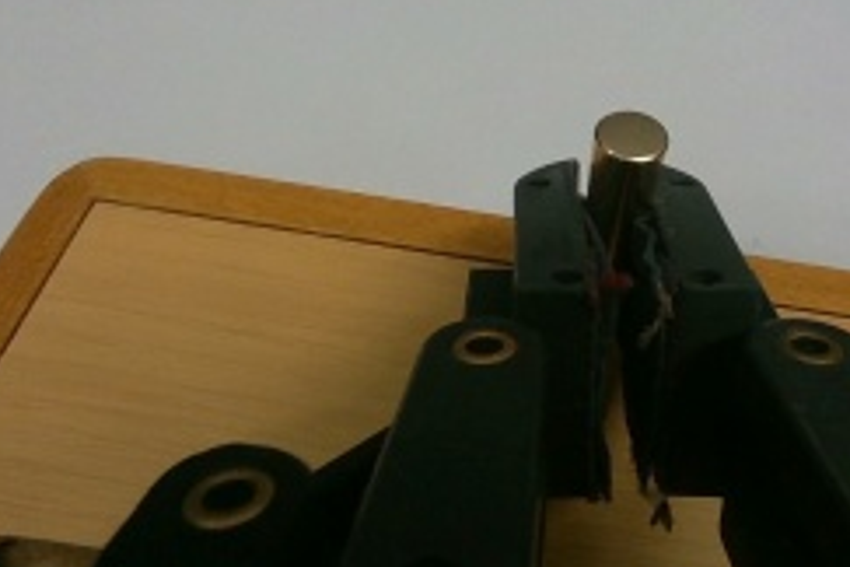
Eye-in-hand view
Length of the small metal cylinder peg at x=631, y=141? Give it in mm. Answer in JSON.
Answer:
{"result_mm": 16}
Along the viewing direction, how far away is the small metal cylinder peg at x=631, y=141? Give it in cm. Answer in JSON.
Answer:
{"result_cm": 8.6}
